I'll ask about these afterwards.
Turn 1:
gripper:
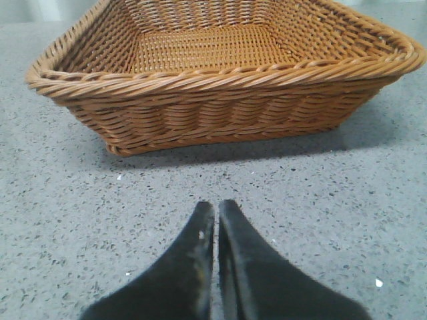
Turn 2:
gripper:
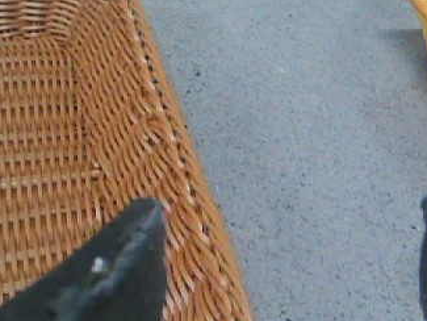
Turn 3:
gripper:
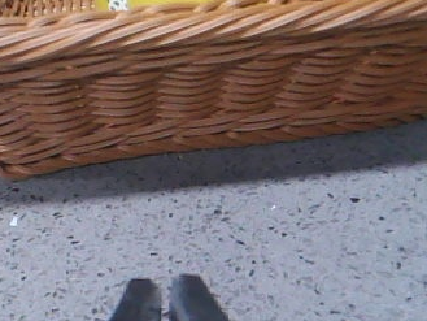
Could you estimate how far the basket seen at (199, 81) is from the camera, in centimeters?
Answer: About 19.9 centimeters.
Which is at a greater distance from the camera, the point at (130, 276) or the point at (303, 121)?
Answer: It's the point at (303, 121).
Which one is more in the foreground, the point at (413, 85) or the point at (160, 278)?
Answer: The point at (160, 278) sits closer.
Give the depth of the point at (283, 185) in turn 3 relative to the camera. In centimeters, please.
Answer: I'd say 22.3 centimeters.
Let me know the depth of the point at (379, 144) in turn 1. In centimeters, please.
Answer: The camera is 23.3 centimeters from the point at (379, 144) in turn 1.
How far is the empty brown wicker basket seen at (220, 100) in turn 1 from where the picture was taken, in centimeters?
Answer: Maybe 19.3 centimeters.
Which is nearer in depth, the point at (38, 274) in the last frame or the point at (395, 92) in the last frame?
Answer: The point at (38, 274) in the last frame.
